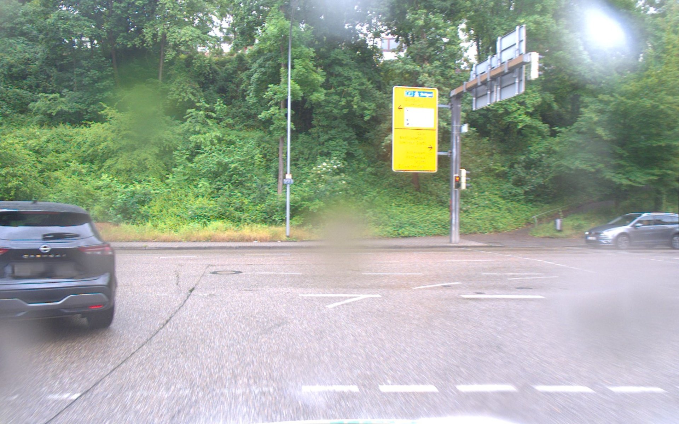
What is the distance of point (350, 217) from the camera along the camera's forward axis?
91.2 ft

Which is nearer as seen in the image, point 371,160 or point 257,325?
point 257,325

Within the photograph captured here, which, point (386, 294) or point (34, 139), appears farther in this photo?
point (34, 139)

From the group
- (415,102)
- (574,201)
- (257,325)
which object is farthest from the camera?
(574,201)

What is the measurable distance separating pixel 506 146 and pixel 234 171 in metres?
17.2

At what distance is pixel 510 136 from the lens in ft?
118

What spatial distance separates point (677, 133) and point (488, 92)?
11.3 meters

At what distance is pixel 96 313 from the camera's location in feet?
20.5

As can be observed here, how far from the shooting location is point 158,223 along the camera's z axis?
2671cm

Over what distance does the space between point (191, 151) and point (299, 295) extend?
22891mm

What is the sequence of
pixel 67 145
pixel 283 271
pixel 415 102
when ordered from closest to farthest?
pixel 283 271
pixel 415 102
pixel 67 145

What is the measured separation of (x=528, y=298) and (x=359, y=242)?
14695 mm

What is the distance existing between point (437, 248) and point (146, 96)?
2125cm

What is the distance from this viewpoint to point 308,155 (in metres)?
32.4

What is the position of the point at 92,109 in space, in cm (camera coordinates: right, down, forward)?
(-1546, -576, 3488)

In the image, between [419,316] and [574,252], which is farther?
[574,252]

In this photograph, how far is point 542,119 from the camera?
117 ft

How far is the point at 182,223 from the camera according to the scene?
26684 millimetres

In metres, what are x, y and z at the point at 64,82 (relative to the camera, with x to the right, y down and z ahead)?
(-18.88, -8.11, 38.45)

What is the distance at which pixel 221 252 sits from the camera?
20.2 m

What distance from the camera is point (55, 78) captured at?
4010cm

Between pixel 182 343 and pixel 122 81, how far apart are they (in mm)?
35475

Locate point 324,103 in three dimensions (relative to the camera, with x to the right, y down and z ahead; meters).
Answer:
(-1.09, -5.24, 29.94)
